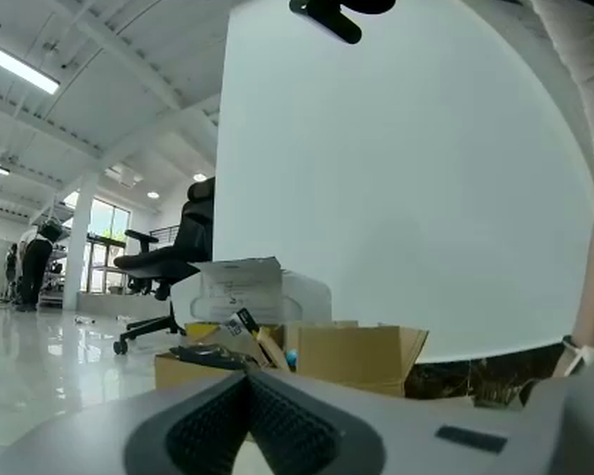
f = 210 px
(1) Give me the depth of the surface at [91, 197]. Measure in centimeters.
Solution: about 295.0cm
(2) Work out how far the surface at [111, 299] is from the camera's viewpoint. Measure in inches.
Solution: about 82.3in
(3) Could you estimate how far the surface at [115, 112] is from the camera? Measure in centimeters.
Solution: about 232.4cm
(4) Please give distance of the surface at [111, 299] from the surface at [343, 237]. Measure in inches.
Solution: about 121.3in
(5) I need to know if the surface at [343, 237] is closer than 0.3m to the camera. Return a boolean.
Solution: false
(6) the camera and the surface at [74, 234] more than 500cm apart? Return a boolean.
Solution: false
